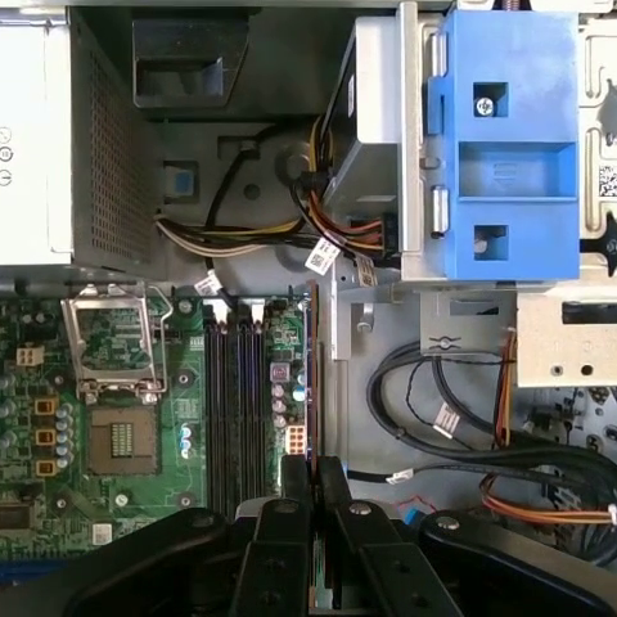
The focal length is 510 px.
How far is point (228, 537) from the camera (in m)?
0.106
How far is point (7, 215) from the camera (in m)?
0.161
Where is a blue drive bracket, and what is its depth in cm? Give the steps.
Pixel: (503, 106)
Edge pixels: (439, 146), (577, 145)
Apparent size = √((577 − 439)² + (146 − 145)²) = 138 px
Actual size ≈ 4.1 cm
Distance = focal length × actual size / apparent size = 510 × 4.1 / 138 = 15.2 cm
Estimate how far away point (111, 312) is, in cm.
30.3
